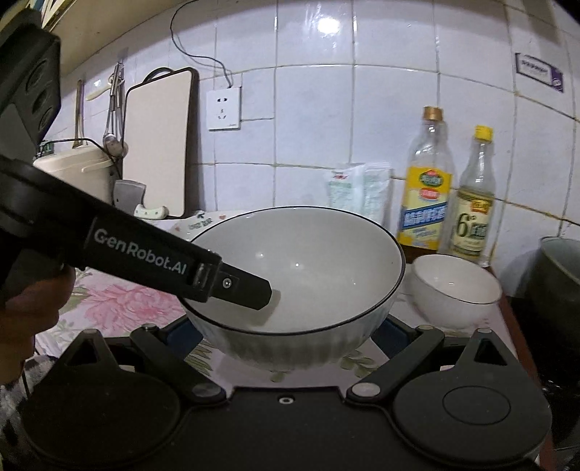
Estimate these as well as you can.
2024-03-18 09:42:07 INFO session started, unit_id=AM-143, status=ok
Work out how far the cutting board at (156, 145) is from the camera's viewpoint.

58.5 centimeters

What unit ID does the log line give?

The unit ID is AM-143.

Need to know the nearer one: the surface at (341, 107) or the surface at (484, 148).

The surface at (484, 148)

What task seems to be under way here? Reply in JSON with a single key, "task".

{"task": "picking up or placing a white bowl on a kitchen counter"}

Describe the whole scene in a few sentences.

A black gripper is holding a white bowl over a kitchen counter covered with a floral cloth. Behind it are another white bowl, two bottles with yellow labels, and a dark pot at the right edge. The wall is covered in white tiles, with a power outlet and a cutting board on the left side.

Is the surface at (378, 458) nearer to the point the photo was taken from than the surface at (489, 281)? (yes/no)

Yes

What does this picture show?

A black gripper holds a white bowl above a floral-covered kitchen counter, with bottles and another white bowl behind it.

